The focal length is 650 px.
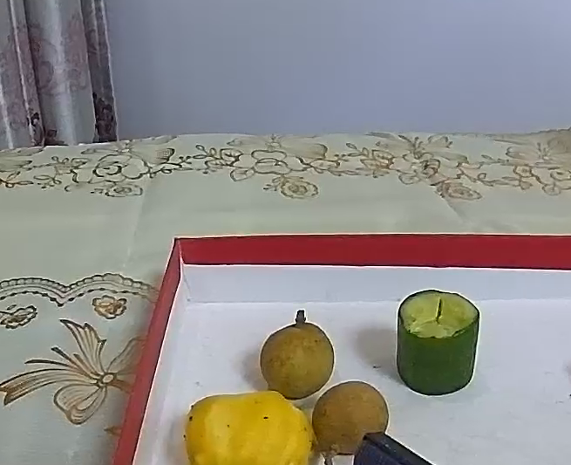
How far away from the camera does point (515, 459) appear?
0.230m

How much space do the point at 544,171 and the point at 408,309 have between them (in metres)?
0.310

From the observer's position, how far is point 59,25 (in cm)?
98.9

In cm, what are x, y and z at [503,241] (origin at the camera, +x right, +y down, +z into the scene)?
(11.3, 0.3, 32.4)

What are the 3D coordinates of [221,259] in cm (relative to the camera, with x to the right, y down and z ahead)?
(-3.1, 1.3, 31.8)

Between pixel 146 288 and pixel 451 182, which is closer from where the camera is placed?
pixel 146 288

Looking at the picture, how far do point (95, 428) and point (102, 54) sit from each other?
111.0 cm

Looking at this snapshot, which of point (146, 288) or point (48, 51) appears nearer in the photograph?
point (146, 288)

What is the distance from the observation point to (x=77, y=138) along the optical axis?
1059 mm

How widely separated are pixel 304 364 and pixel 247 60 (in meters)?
1.010

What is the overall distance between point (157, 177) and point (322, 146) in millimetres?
141

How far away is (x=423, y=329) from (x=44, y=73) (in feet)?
3.026

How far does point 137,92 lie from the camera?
49.93 inches

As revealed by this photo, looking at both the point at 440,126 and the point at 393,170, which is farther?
the point at 440,126

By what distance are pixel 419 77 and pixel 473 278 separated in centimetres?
85.4

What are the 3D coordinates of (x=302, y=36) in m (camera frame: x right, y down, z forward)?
(0.040, -0.350, 1.137)

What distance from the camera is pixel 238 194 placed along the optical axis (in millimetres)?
442

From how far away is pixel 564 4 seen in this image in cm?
98.7

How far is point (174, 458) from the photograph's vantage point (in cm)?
22.7

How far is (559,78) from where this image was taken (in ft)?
3.427

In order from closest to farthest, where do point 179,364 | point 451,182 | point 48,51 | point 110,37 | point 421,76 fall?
point 179,364
point 451,182
point 48,51
point 421,76
point 110,37

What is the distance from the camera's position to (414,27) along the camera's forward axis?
1.079m

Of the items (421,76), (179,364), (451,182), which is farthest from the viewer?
(421,76)
